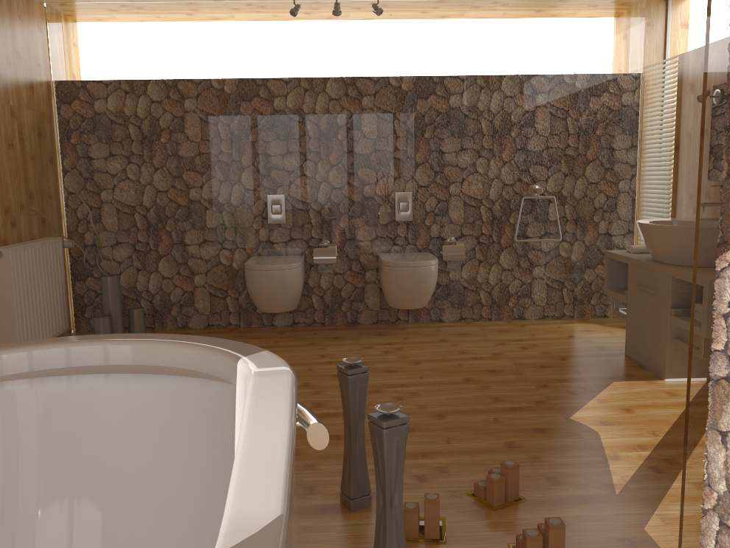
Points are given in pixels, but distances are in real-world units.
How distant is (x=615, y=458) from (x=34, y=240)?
342 centimetres

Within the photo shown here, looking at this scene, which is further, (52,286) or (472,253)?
(472,253)

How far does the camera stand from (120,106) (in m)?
4.37

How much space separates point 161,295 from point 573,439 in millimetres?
3031

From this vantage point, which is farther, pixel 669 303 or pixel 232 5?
pixel 232 5

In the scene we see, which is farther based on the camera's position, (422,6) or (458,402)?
(422,6)

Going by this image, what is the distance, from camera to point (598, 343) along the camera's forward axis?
13.3 ft

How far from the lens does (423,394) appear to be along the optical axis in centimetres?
316

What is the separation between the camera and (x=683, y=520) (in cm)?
168

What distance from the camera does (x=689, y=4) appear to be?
4.16 metres

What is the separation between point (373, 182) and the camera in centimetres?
451

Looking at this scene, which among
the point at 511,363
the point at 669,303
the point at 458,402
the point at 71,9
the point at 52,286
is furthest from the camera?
the point at 71,9

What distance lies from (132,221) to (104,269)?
1.30 ft

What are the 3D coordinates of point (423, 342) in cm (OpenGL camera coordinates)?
(37, -43, -415)

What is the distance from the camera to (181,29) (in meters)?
4.31

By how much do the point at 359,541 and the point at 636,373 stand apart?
2114mm

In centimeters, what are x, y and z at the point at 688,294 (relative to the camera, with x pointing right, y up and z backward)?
(159, -10, -322)

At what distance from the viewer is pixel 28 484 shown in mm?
1404

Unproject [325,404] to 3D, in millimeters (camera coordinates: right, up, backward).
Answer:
(-185, -605, -3042)

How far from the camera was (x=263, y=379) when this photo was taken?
3.81ft

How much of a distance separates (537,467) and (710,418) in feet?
2.96

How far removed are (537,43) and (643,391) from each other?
248 cm

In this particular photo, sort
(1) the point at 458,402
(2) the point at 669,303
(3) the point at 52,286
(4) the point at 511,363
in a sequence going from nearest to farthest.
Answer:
(1) the point at 458,402
(2) the point at 669,303
(4) the point at 511,363
(3) the point at 52,286
